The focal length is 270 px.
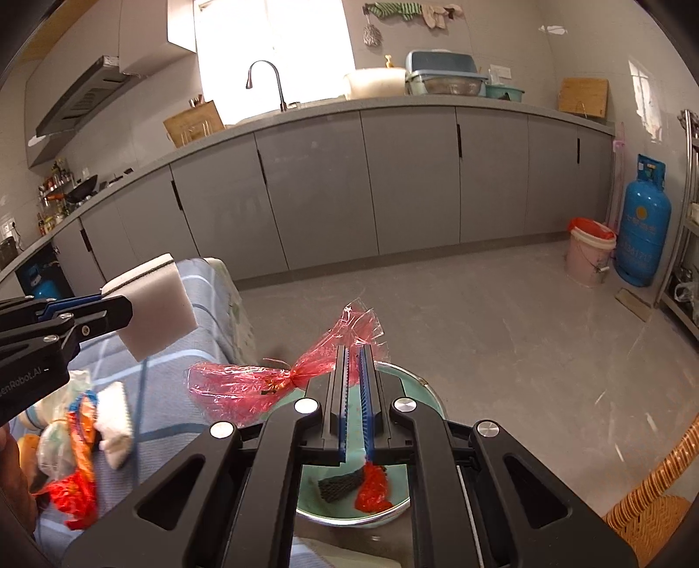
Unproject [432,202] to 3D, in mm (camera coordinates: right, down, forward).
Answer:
(362, -367, 1106)

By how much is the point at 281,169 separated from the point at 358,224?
408 mm

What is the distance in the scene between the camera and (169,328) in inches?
5.62

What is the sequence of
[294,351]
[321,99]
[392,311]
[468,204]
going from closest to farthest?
[294,351] → [392,311] → [468,204] → [321,99]

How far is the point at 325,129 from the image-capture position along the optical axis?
0.915 metres

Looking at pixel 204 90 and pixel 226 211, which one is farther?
pixel 204 90

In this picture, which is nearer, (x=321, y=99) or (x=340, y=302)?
(x=340, y=302)

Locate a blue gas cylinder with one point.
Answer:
(645,223)

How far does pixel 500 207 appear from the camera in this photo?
3.691 feet

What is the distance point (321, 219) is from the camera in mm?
1121

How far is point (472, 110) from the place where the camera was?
87.2 centimetres

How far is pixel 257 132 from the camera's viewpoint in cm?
89.3

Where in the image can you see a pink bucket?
[590, 254]

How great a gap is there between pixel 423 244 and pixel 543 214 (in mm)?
734

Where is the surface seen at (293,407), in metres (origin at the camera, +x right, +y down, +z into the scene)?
(-0.018, 0.038, 0.077)

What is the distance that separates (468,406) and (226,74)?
1988 millimetres

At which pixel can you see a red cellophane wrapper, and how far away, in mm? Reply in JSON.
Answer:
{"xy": [245, 387], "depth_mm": 138}

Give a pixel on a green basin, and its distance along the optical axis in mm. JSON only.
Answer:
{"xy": [420, 389], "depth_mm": 300}

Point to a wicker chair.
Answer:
[655,494]

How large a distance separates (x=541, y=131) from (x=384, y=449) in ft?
4.846

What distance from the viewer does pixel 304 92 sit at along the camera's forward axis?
124.7 cm

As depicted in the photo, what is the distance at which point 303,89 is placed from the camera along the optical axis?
48.66 inches

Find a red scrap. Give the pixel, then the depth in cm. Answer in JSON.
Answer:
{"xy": [374, 487], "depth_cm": 34.0}
